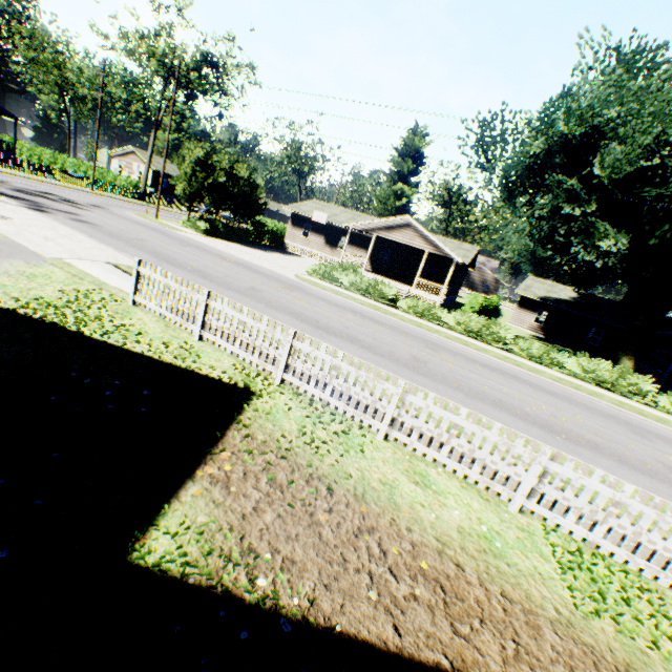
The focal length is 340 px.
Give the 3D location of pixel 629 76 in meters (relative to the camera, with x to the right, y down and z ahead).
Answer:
(17.39, -15.40, 19.91)

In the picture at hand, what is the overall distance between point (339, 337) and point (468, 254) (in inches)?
1038

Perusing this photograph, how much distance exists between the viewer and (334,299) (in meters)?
19.3

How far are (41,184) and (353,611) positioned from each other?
3810 cm

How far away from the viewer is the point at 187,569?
3.27 m

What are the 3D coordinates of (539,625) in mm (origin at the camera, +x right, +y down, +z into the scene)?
(2334, 3323, 3859)

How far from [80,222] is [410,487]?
20939 mm

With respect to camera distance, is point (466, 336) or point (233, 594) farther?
point (466, 336)

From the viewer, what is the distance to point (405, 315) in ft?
69.3

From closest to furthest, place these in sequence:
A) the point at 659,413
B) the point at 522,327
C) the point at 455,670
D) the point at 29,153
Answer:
the point at 455,670 → the point at 659,413 → the point at 522,327 → the point at 29,153

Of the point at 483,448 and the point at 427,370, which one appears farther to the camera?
the point at 427,370

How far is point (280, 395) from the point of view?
6879 mm

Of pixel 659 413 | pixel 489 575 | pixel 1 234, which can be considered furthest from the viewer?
pixel 659 413

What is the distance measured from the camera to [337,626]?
3.14m

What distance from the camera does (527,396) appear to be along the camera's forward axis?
497 inches

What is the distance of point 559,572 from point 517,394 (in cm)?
862

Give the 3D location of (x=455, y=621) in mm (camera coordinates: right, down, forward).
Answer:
(1277, 3056, 3602)

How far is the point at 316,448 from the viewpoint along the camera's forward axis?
18.6 feet

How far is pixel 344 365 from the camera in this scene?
22.0 feet

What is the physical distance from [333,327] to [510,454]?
28.6 ft

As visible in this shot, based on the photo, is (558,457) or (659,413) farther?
(659,413)

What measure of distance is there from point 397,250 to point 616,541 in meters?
32.1

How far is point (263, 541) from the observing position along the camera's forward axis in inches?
149
